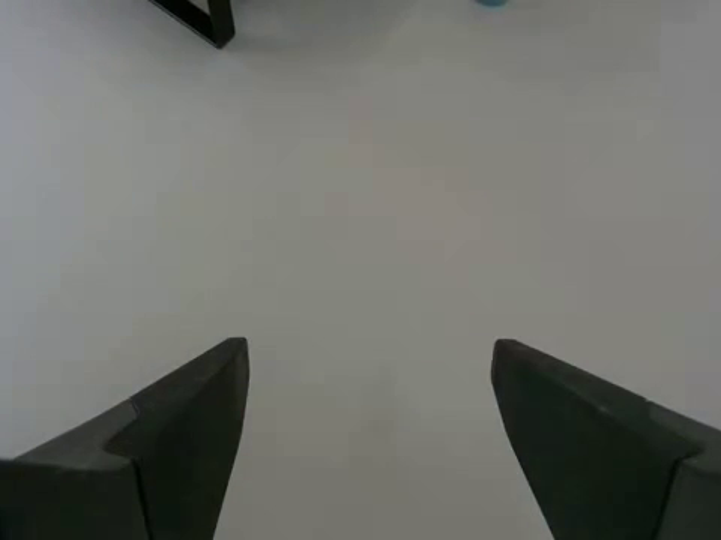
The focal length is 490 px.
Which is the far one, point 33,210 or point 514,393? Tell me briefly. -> Point 33,210, by depth.
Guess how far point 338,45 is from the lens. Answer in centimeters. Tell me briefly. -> Depth: 22.8 centimeters.
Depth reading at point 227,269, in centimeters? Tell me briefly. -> Approximately 18.5 centimeters.
